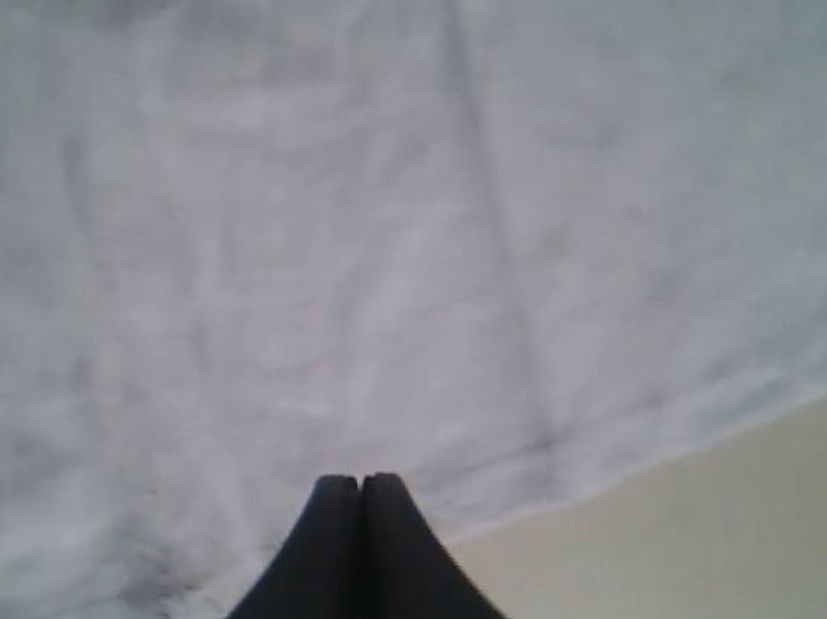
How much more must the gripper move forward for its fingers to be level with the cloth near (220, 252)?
Approx. 10.7 centimetres.

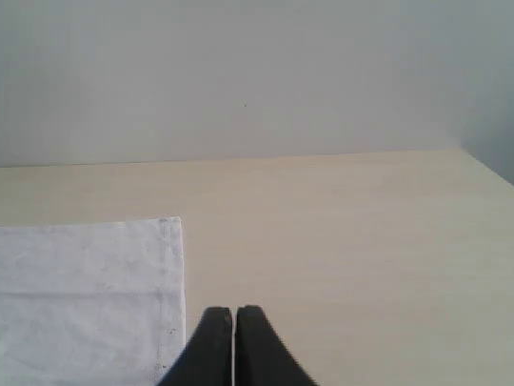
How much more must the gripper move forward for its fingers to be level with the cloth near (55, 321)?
Approx. 23.5 centimetres.

